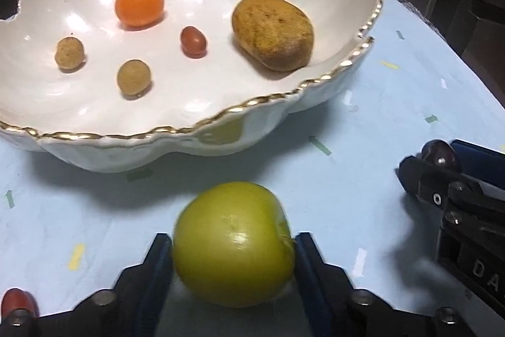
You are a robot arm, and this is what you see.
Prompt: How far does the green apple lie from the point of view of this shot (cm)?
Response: 9.3

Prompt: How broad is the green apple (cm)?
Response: 4.2

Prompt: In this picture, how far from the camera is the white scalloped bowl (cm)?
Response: 17.3

